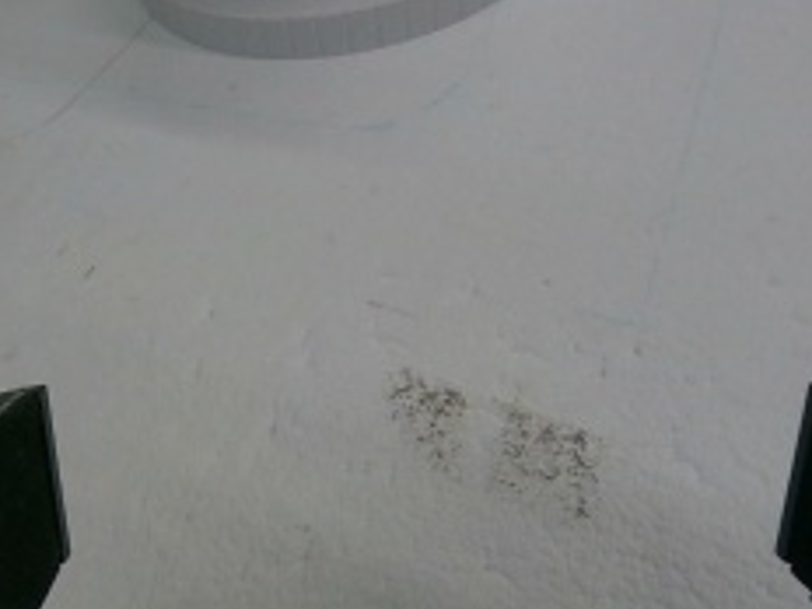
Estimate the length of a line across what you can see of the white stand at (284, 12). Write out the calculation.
True size ≈ 11.9 cm
Edges: (152, 12), (474, 12)
Apparent size = 474 − 152 = 322 px
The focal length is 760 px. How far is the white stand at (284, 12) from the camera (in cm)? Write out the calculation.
Depth = focal length × true size ÷ apparent size = 760 × 11.9 ÷ 322 = 28.1 cm
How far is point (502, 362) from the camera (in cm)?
18.1
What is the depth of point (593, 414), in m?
0.170
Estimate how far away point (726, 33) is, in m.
0.238
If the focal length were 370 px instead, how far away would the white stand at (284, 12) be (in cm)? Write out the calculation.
Depth = focal length × true size ÷ apparent size = 370 × 11.9 ÷ 322 = 13.7 cm
